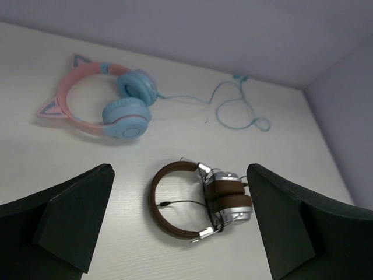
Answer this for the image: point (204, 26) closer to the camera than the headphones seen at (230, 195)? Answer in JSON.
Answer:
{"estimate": false}
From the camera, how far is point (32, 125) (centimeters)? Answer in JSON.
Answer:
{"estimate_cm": 39.5}
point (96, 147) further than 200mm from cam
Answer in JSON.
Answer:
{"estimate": true}
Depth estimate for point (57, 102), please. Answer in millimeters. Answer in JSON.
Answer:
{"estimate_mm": 407}
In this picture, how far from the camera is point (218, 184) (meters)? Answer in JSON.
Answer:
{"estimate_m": 0.426}
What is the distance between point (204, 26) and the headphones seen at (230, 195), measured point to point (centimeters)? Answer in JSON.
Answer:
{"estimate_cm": 40.8}
